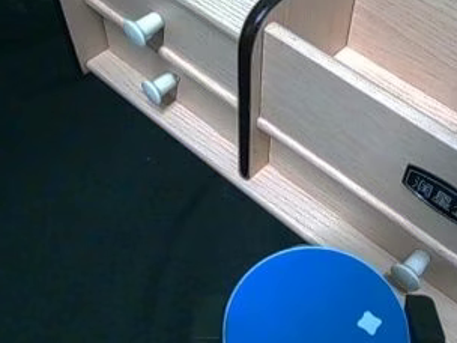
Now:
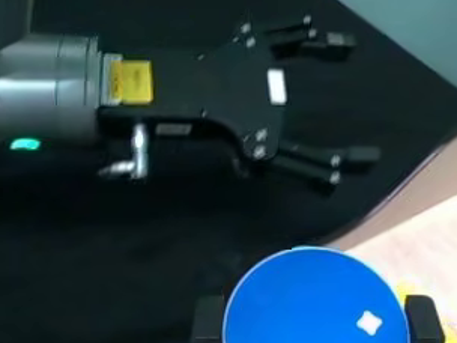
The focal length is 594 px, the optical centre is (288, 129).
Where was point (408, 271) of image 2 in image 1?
out of view
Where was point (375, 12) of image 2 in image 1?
out of view
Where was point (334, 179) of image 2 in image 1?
out of view
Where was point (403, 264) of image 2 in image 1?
out of view
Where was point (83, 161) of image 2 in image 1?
out of view
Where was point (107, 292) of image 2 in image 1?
out of view
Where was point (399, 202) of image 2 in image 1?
out of view
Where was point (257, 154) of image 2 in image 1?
out of view
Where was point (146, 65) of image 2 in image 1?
out of view
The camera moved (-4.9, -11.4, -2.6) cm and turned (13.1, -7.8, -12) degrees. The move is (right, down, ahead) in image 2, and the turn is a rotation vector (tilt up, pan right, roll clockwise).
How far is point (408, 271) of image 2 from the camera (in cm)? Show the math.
Same point in image 1: out of view, so can't triangulate
Estimated depth ≈ 30.3 cm
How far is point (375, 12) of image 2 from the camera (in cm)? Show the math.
Same point in image 1: out of view, so can't triangulate
Estimated depth ≈ 69.3 cm
